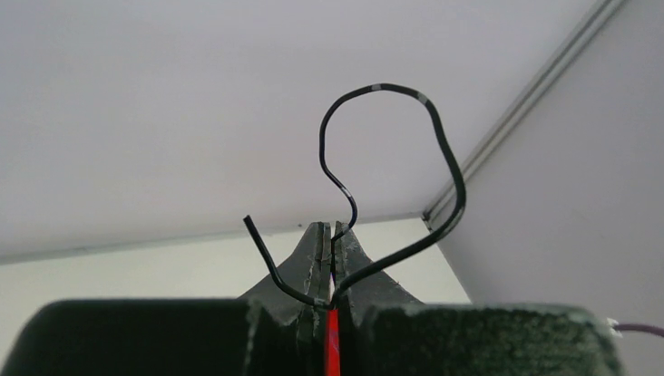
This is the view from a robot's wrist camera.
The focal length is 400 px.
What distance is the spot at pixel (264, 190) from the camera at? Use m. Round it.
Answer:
about 0.72 meters
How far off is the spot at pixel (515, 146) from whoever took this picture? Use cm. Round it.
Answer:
about 84 centimeters
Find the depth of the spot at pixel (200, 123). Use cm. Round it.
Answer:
about 56 centimeters
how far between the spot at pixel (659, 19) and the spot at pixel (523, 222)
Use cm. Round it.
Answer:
about 42 centimeters
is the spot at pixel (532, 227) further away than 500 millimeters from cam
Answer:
yes
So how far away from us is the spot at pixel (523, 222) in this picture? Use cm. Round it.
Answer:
about 82 centimeters
